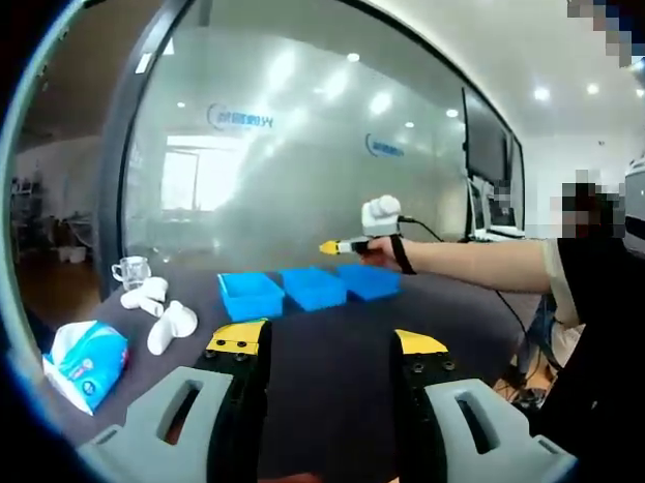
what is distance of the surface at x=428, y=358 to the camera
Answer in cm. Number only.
7.4
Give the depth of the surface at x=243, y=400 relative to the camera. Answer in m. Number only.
0.055
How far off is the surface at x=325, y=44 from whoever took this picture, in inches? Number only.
27.3
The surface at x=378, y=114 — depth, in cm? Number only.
87.8
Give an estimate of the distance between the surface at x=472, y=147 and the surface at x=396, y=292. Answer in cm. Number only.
63.2
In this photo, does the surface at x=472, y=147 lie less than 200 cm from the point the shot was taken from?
Yes.
